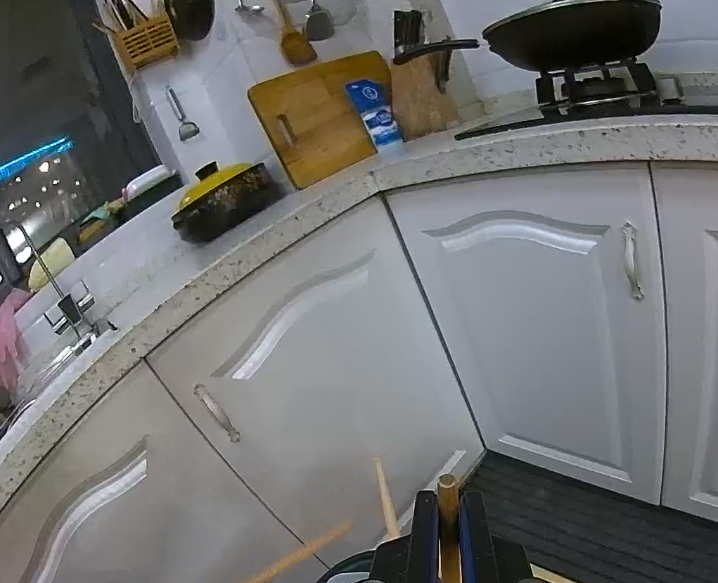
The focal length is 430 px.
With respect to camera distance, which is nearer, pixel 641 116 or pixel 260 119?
pixel 641 116

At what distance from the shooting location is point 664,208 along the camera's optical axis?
40.5 centimetres

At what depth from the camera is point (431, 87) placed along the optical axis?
954mm

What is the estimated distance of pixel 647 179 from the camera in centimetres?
40.4

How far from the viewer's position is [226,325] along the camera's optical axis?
1.947 feet

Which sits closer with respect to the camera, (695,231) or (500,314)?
(695,231)

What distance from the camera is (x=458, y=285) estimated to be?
74.2 centimetres

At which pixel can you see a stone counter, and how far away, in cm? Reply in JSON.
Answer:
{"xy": [647, 143], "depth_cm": 36.6}

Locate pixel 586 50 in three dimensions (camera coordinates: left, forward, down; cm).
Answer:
(-32.9, 55.5, -41.6)

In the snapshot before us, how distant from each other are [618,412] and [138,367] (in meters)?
0.735

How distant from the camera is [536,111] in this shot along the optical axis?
2.158ft

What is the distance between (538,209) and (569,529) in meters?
0.654

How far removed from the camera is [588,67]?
0.601 m

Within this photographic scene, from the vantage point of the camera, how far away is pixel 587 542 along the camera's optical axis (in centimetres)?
67.0

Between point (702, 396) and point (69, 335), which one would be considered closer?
point (702, 396)

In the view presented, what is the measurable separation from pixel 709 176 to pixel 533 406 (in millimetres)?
562

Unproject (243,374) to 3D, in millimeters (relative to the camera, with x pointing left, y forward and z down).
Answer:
(170, 611, 113)

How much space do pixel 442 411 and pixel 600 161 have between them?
621mm

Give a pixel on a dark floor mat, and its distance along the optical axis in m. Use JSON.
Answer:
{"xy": [717, 551], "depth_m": 0.491}
